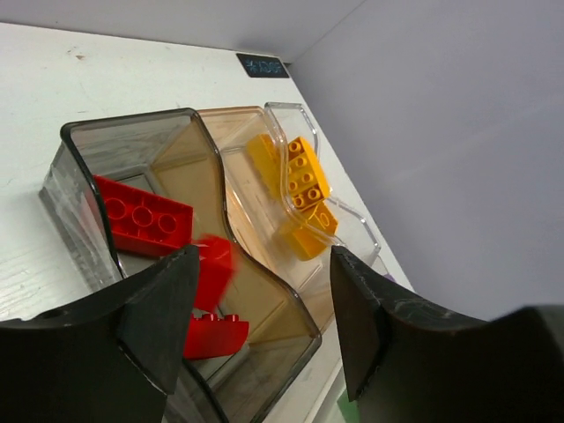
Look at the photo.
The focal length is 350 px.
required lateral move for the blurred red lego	Left.
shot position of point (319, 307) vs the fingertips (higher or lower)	Lower.
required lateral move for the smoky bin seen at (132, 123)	Left.
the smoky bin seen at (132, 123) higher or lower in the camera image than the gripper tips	Higher.
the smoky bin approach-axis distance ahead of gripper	0.06 meters.
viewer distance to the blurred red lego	0.19 meters.
